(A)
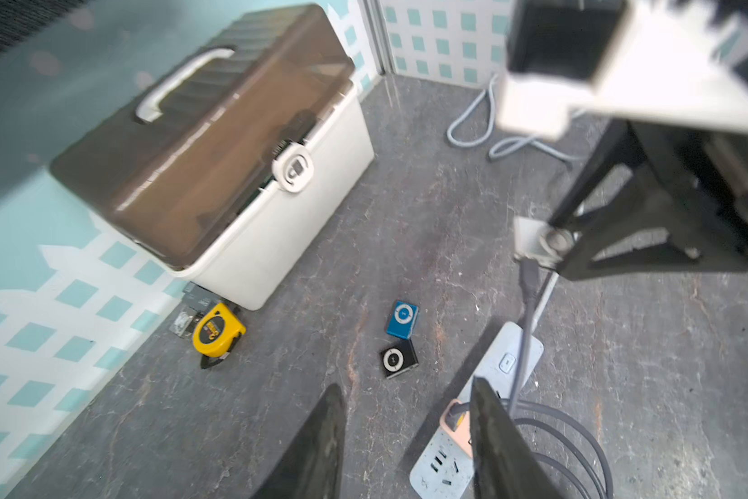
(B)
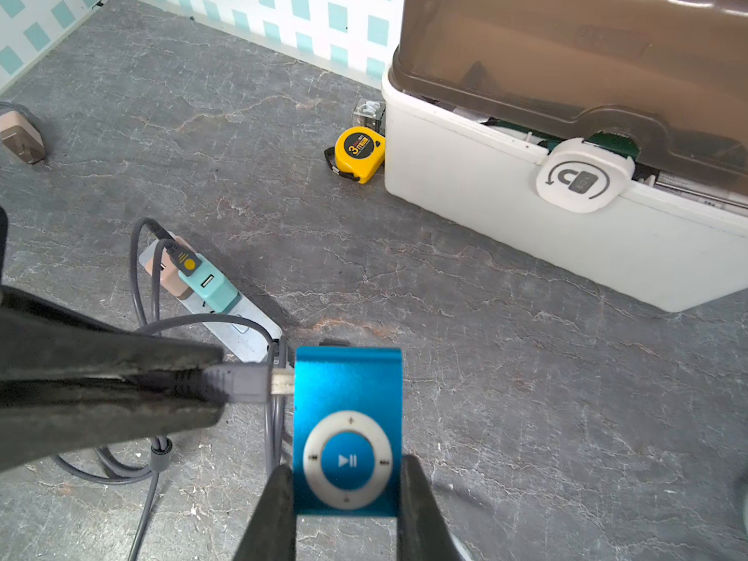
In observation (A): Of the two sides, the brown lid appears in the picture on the left.
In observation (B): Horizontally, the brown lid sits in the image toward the right.
